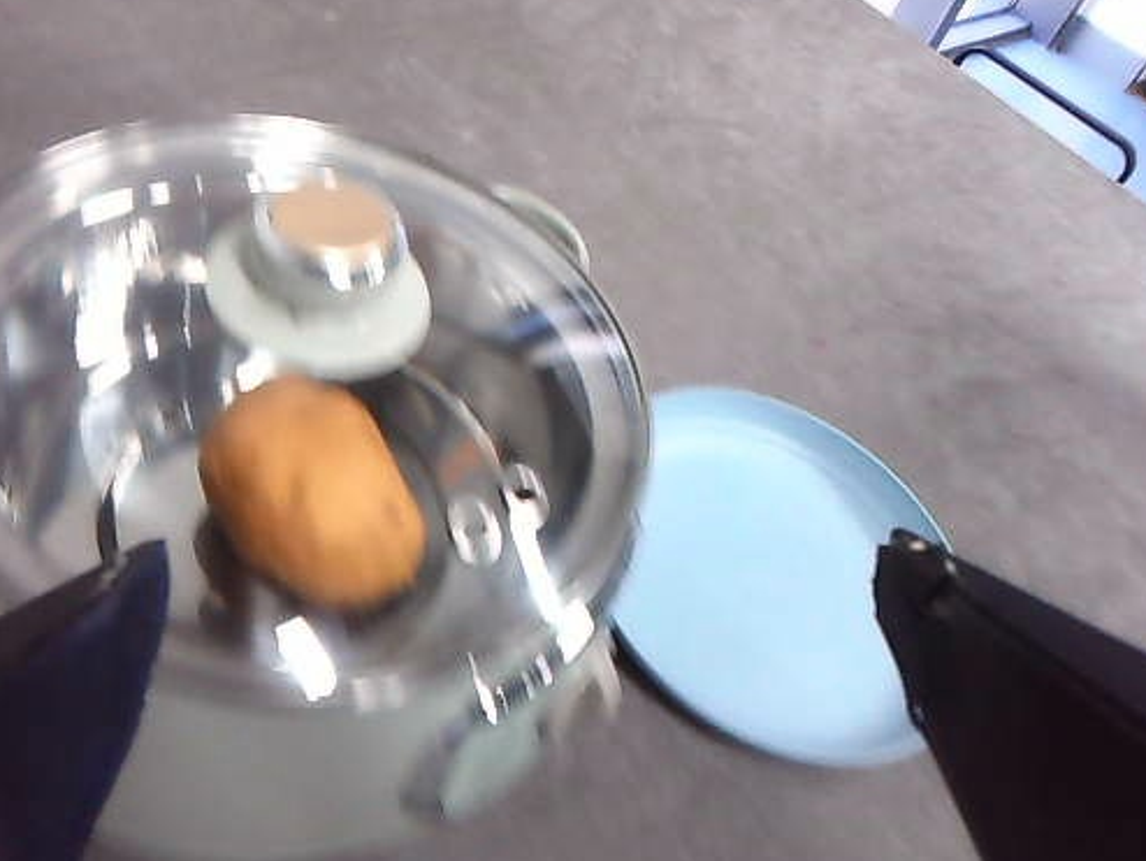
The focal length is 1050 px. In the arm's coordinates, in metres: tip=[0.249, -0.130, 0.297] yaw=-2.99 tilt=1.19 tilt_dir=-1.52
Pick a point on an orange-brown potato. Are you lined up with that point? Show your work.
Orange-brown potato: pixel (309, 490)
Spot straight below the gripper: below the picture
Error right in the picture ≈ -0.031 m
Error up in the picture ≈ 0.157 m
Picture right, in the arm's axes = (cos(yaw), sin(yaw)) = (cos(-2.99), sin(-2.99)) = (-0.989, -0.151)
Picture up, in the arm's axes = (-sin(yaw), cos(yaw)) = (0.151, -0.989)
Move = error right × picture right + error up × picture up = -0.031 × (-0.989, -0.151) + 0.157 × (0.151, -0.989) = (0.054, -0.151) m
New position = tip + move = (0.249, -0.130) + (0.054, -0.151) = (0.303, -0.281) m
Length of the move = √(0.054² + (-0.151)²) = 0.160 m
Lined up (within 0.02 m)? 0.160 ≥ 0.02, so no
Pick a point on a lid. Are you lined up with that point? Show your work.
Lid: pixel (70, 333)
Spot straight below the gripper: below the picture
Error right in the picture ≈ -0.124 m
Error up in the picture ≈ 0.204 m
Picture right, in the arm's axes = (cos(yaw), sin(yaw)) = (cos(-2.99), sin(-2.99)) = (-0.989, -0.151)
Picture up, in the arm's axes = (-sin(yaw), cos(yaw)) = (0.151, -0.989)
Move = error right × picture right + error up × picture up = -0.124 × (-0.989, -0.151) + 0.204 × (0.151, -0.989) = (0.153, -0.183) m
New position = tip + move = (0.249, -0.130) + (0.153, -0.183) = (0.402, -0.313) m
Length of the move = √(0.153² + (-0.183)²) = 0.239 m
Lined up (within 0.02 m)? 0.239 ≥ 0.02, so no
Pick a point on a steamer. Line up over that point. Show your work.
Steamer: pixel (279, 787)
Spot straight below the gripper: below the picture
Error right in the picture ≈ -0.023 m
Error up in the picture ≈ 0.061 m
Picture right, in the arm's axes = (cos(yaw), sin(yaw)) = (cos(-2.99), sin(-2.99)) = (-0.989, -0.151)
Picture up, in the arm's axes = (-sin(yaw), cos(yaw)) = (0.151, -0.989)
Move = error right × picture right + error up × picture up = -0.023 × (-0.989, -0.151) + 0.061 × (0.151, -0.989) = (0.032, -0.057) m
New position = tip + move = (0.249, -0.130) + (0.032, -0.057) = (0.281, -0.187) m
Length of the move = √(0.032² + (-0.057)²) = 0.065 m
Already lined up (within 0.02 m)? 0.065 ≥ 0.02, so no
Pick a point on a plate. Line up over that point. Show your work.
Plate: pixel (766, 562)
Spot straight below the gripper: below the picture
Error right in the picture ≈ 0.196 m
Error up in the picture ≈ 0.235 m
Picture right, in the arm's axes = (cos(yaw), sin(yaw)) = (cos(-2.99), sin(-2.99)) = (-0.989, -0.151)
Picture up, in the arm's axes = (-sin(yaw), cos(yaw)) = (0.151, -0.989)
Move = error right × picture right + error up × picture up = 0.196 × (-0.989, -0.151) + 0.235 × (0.151, -0.989) = (-0.158, -0.262) m
New position = tip + move = (0.249, -0.130) + (-0.158, -0.262) = (0.091, -0.392) m
Length of the move = √((-0.158)² + (-0.262)²) = 0.306 m
Already lined up (within 0.02 m)? 0.306 ≥ 0.02, so no
